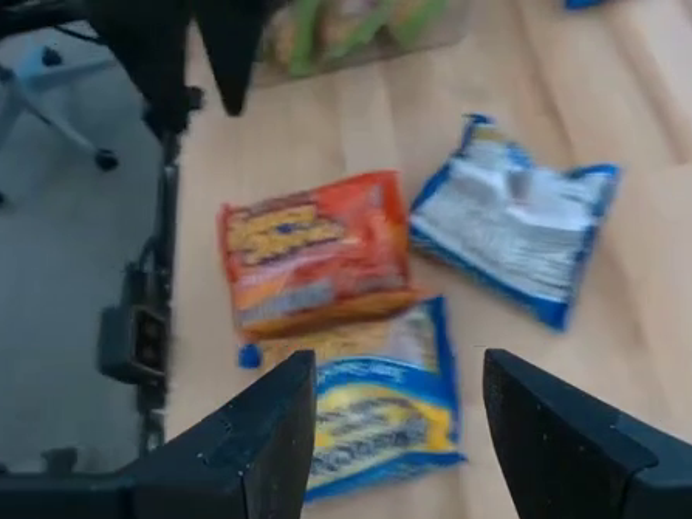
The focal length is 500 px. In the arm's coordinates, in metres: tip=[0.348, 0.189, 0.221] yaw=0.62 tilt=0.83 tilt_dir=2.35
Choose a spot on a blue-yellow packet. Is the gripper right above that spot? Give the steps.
Blue-yellow packet: at (387, 392)
Where the gripper would land: (435, 468)
Gap right in the picture ~ -0.025 m
Gap up in the picture ~ 0.041 m
Picture right, in the arm's axes = (cos(yaw), sin(yaw)) = (cos(0.62), sin(0.62)) = (0.814, 0.581)
Picture up, in the arm's axes = (-sin(yaw), cos(yaw)) = (-0.581, 0.814)
Move = gap right * picture right + gap up * picture up = -0.025 * (0.814, 0.581) + 0.041 * (-0.581, 0.814) = (-0.044, 0.019) m
New position = tip + move = (0.348, 0.189) + (-0.044, 0.019) = (0.304, 0.208) m
Distance to move = sqrt((-0.044)**2 + 0.019**2) = 0.048 m
Lined up (within 0.02 m)? 0.048 >= 0.02, so no
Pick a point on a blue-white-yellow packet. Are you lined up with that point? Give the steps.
Blue-white-yellow packet: at (508, 214)
Where the gripper would land: (435, 468)
Gap right in the picture ~ 0.060 m
Gap up in the picture ~ 0.162 m
Picture right, in the arm's axes = (cos(yaw), sin(yaw)) = (cos(0.62), sin(0.62)) = (0.814, 0.581)
Picture up, in the arm's axes = (-sin(yaw), cos(yaw)) = (-0.581, 0.814)
Move = gap right * picture right + gap up * picture up = 0.060 * (0.814, 0.581) + 0.162 * (-0.581, 0.814) = (-0.045, 0.167) m
New position = tip + move = (0.348, 0.189) + (-0.045, 0.167) = (0.303, 0.356) m
Distance to move = sqrt((-0.045)**2 + 0.167**2) = 0.173 m
Lined up (within 0.02 m)? 0.173 >= 0.02, so no
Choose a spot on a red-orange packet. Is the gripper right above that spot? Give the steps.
Red-orange packet: at (311, 242)
Where the gripper would land: (435, 468)
Gap right in the picture ~ -0.076 m
Gap up in the picture ~ 0.150 m
Picture right, in the arm's axes = (cos(yaw), sin(yaw)) = (cos(0.62), sin(0.62)) = (0.814, 0.581)
Picture up, in the arm's axes = (-sin(yaw), cos(yaw)) = (-0.581, 0.814)
Move = gap right * picture right + gap up * picture up = -0.076 * (0.814, 0.581) + 0.150 * (-0.581, 0.814) = (-0.149, 0.078) m
New position = tip + move = (0.348, 0.189) + (-0.149, 0.078) = (0.199, 0.267) m
Distance to move = sqrt((-0.149)**2 + 0.078**2) = 0.168 m
Lined up (within 0.02 m)? 0.168 >= 0.02, so no
